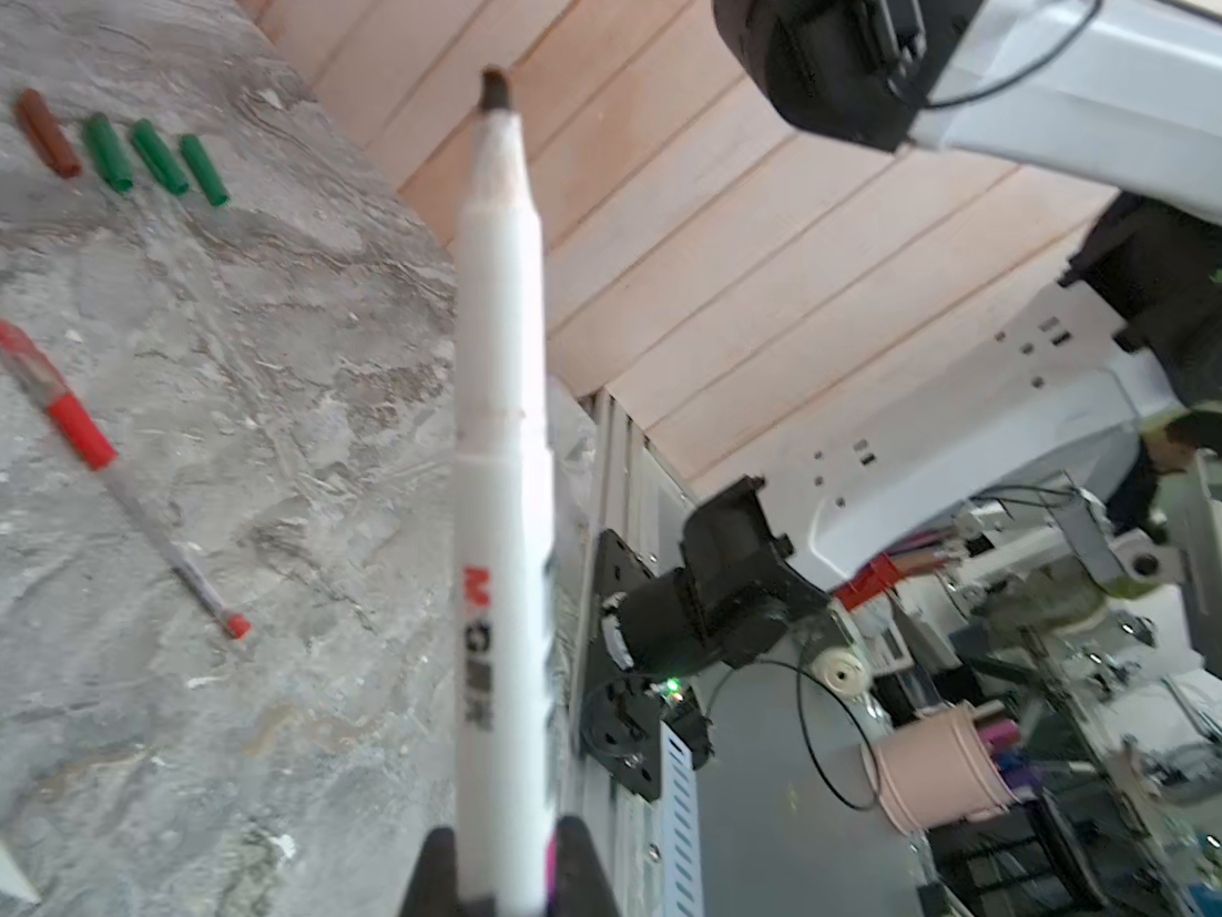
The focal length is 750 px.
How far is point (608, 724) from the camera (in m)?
0.458
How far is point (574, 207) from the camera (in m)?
0.700
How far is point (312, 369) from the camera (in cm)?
42.7
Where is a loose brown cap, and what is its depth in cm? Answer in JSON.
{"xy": [49, 134], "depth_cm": 35.1}
